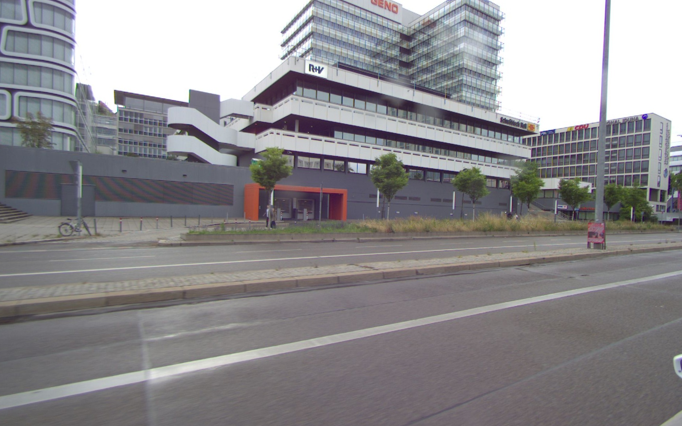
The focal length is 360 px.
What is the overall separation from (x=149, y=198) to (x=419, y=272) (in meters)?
33.5

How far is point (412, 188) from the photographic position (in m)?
53.5

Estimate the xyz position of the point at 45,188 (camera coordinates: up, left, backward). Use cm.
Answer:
(201, 2547, -3115)

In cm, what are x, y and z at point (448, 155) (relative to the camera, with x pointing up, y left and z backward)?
(848, -1662, -5537)

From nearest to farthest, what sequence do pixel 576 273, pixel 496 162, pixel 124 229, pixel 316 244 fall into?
pixel 576 273
pixel 316 244
pixel 124 229
pixel 496 162

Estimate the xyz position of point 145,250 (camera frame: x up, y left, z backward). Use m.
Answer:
(-1.42, 7.73, -14.24)

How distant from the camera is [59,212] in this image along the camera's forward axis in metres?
31.7

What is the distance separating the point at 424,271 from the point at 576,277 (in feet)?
12.6

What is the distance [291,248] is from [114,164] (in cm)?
2682

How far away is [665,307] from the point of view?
6054 millimetres

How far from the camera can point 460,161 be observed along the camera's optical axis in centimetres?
5684

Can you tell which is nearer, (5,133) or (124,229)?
(124,229)

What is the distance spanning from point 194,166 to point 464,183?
27.1 metres

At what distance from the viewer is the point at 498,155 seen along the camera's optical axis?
67.6m

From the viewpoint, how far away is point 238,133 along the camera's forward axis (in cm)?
4343

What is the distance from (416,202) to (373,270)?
4689 cm

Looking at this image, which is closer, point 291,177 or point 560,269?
point 560,269

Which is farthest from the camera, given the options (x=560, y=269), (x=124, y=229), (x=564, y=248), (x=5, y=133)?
(x=5, y=133)

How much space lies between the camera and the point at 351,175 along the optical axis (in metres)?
47.8

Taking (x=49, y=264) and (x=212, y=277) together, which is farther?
(x=49, y=264)

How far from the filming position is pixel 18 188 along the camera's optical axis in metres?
30.2

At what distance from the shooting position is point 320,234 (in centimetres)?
2144

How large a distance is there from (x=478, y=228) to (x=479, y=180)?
4.87 meters
